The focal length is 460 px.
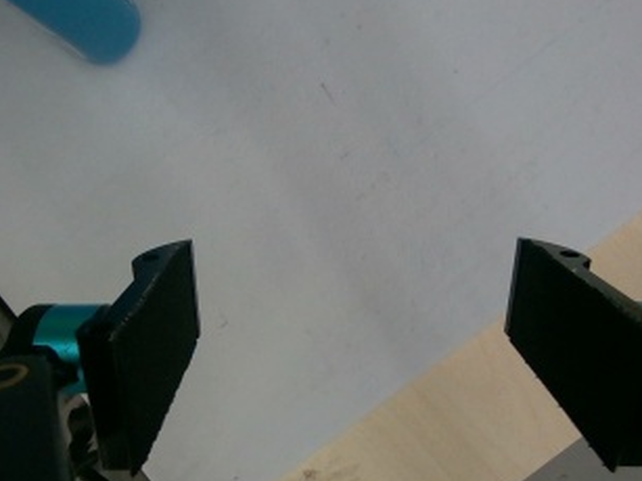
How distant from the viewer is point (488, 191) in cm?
29.5

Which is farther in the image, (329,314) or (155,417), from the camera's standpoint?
(329,314)

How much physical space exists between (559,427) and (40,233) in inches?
14.21

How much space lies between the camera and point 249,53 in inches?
10.97

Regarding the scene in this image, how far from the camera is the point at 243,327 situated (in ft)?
0.945

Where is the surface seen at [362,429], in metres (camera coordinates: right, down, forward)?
(0.027, 0.124, 0.299)

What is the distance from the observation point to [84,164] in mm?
274

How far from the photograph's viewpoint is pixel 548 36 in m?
0.293

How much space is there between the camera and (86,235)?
0.277 m

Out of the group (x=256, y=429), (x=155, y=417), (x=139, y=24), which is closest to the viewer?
(x=155, y=417)

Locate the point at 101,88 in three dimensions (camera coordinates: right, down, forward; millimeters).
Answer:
(-134, -93, 272)

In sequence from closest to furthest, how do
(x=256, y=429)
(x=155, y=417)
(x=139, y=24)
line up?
(x=155, y=417), (x=139, y=24), (x=256, y=429)

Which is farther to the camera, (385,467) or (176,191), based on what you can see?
(385,467)

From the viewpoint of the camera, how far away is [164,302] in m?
0.084

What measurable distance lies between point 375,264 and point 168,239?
5.18 inches

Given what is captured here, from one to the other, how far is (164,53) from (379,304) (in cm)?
20.6

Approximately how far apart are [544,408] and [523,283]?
256mm

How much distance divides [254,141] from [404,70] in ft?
0.343

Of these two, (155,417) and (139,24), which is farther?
(139,24)

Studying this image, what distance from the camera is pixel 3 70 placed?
26.7cm

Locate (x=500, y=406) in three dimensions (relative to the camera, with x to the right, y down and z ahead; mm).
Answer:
(119, 111, 306)

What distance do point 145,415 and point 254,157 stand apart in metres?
0.223

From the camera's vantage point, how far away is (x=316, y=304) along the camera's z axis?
0.954 ft
